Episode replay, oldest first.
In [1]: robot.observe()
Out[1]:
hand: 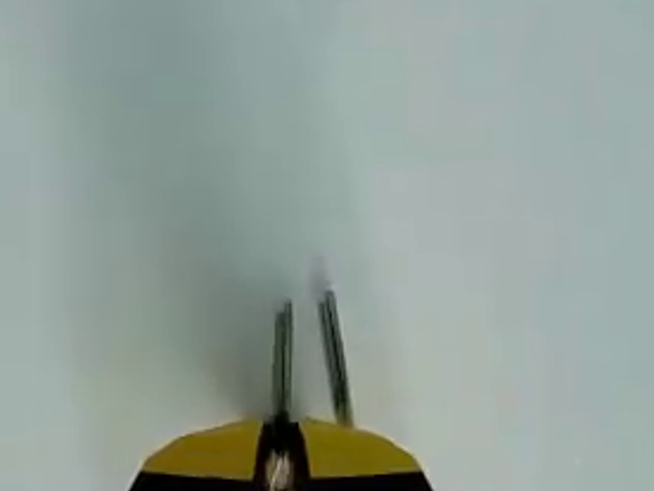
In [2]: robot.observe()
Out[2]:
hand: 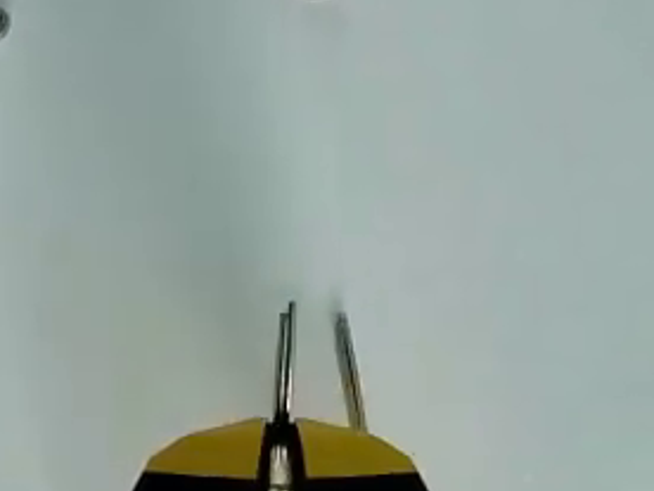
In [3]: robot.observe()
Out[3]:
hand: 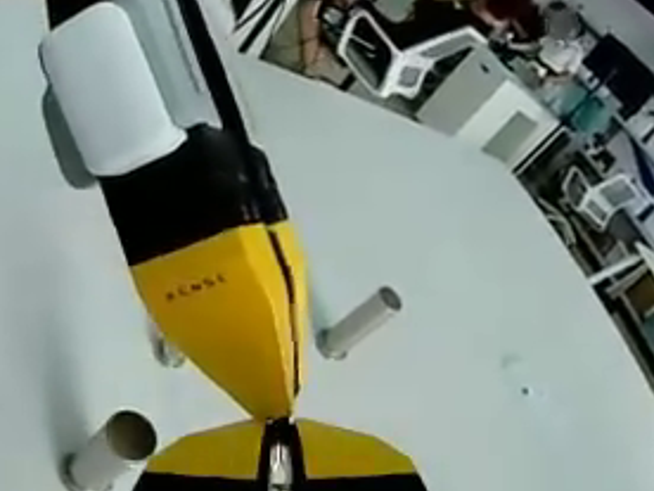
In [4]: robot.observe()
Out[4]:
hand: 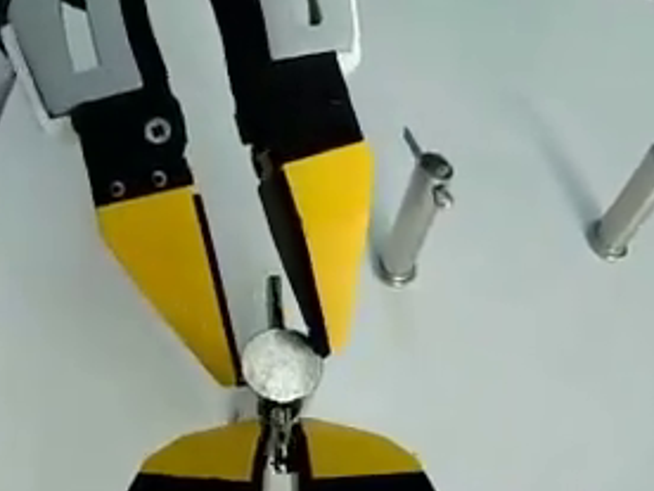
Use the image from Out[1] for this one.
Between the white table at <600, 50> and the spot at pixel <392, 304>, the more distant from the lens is the white table at <600, 50>.
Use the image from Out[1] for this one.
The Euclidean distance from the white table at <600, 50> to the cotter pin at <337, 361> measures six inches.
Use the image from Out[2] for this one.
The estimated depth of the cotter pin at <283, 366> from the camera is six inches.
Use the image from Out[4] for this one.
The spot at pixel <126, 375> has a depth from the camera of seven inches.
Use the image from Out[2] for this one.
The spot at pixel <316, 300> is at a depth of six inches.
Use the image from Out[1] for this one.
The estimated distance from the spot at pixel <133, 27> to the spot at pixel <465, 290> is five inches.
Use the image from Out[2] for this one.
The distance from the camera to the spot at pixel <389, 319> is six inches.
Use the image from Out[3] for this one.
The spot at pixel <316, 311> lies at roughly fifteen inches from the camera.
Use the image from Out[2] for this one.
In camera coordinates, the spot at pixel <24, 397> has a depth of five inches.
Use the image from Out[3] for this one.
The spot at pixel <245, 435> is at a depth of four inches.
